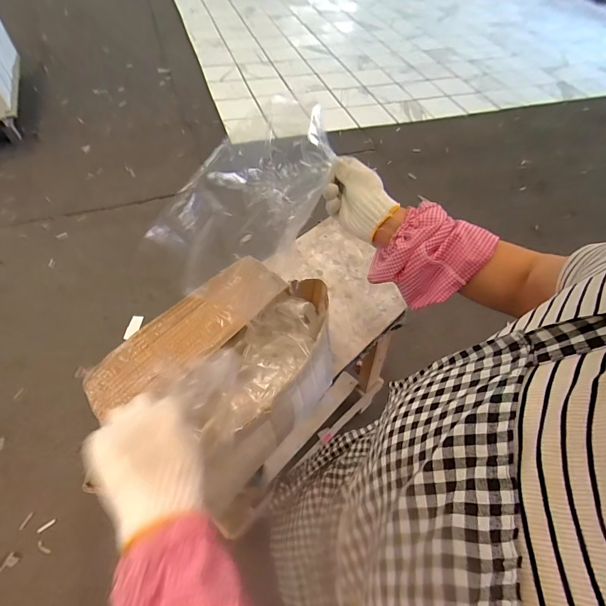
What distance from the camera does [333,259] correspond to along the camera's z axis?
0.856 meters

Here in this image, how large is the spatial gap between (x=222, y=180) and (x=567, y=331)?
1.009ft

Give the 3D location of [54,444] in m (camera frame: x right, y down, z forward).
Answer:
(-0.911, 0.518, 1.258)

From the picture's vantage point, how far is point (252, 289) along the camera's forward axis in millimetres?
542

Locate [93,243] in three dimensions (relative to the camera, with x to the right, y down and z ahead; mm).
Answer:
(-1095, -309, 1793)

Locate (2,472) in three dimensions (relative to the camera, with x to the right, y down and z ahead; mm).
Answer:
(-1029, 581, 1177)

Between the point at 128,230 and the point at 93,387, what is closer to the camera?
the point at 93,387

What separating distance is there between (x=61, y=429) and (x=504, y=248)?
1545 mm

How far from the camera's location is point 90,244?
179.8cm

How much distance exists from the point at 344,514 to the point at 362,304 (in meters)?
0.505

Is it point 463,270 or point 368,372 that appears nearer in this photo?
point 463,270

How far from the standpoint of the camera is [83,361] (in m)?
1.426

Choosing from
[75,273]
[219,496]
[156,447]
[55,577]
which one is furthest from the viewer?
[75,273]

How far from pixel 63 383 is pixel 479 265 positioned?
1565 mm

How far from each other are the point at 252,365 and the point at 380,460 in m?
0.388

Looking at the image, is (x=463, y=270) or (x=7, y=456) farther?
(x=7, y=456)

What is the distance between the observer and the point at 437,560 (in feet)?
0.578

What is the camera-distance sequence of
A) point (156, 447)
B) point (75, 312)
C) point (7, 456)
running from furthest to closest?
point (75, 312) → point (7, 456) → point (156, 447)

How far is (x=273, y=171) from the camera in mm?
410

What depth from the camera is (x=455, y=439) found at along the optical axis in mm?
205

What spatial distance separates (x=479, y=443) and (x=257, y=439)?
1.133 feet

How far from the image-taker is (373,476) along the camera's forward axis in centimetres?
26.2

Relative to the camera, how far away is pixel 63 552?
103.8cm
